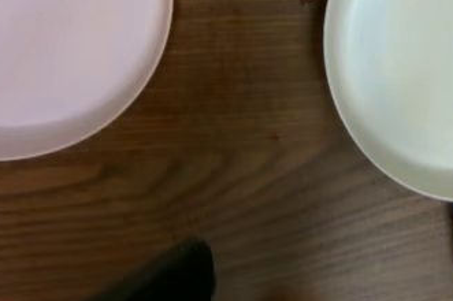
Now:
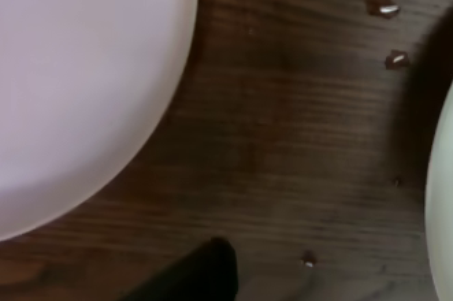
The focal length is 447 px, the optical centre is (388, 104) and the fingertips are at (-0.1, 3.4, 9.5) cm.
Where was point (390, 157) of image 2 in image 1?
[313, 62]
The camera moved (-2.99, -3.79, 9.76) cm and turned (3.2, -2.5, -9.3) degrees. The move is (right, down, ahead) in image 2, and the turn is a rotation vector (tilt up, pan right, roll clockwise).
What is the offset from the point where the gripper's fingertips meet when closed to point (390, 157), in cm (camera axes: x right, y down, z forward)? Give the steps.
In image 1: (313, 62)
Lens distortion: small
Without the rotation = (313, 62) rotated by (-3.2, 2.5, 9.3) degrees = (339, 77)
Parallax in y = 77 - 157 = -80 px
Pixels from centre = 77 - 104 = -27 px
Depth = (focal length * move down - pixels from centre * move ahead) / parallax = (447 * (-3.79) - (-27) * 9.76) / (-80) = (-1694.13 - (-263.52)) / (-80) = -1430.61 / (-80) = 17.9 cm
Right of the camera = (x - centre x) * depth / focal length = (390 - 388) * 17.9 / 447 = 0.1 cm
Down from the camera = (y - centre y) * depth / focal length = (157 - 104) * 17.9 / 447 = 2.1 cm
Offset = (right, down, depth) - fingertips = (0.1, 2.1, 17.9) - (-0.1, 3.4, 9.5) = (0.2, -1.3, 8.4) cm
Would closing now pinch that exact spot? no
